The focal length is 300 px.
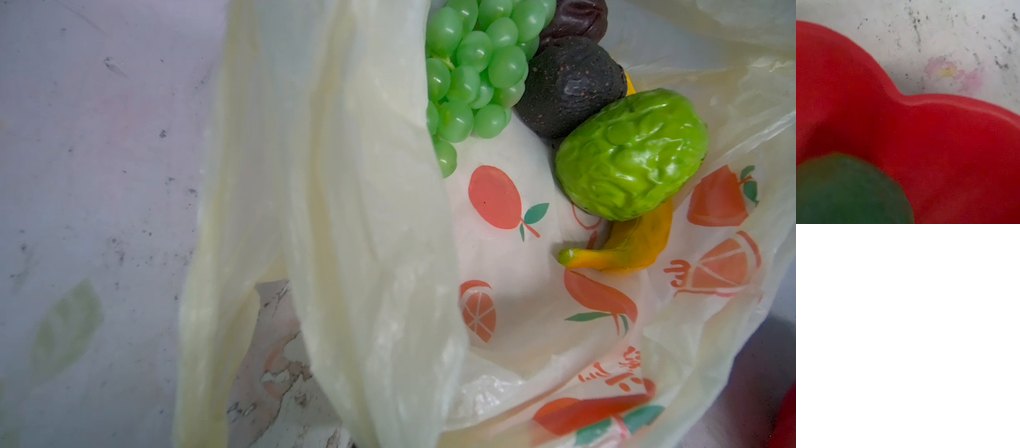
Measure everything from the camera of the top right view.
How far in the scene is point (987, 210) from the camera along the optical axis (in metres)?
0.118

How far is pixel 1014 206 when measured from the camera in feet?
0.370

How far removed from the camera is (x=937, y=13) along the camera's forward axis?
6.56 inches

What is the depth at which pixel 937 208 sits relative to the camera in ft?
0.408

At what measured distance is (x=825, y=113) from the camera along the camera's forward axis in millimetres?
114

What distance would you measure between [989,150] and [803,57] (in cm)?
6.9

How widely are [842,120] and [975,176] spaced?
0.049 m

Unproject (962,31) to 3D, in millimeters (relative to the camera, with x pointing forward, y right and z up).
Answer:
(166, 25, 39)

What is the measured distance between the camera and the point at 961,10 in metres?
0.169

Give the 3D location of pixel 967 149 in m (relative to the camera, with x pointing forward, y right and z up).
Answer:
(0.111, 0.018, -0.011)

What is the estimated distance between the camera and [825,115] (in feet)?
0.375

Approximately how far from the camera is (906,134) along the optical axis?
0.110 meters

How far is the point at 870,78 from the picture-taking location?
0.333 feet

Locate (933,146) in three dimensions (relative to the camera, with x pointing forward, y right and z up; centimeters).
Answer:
(11.2, 0.7, -1.1)
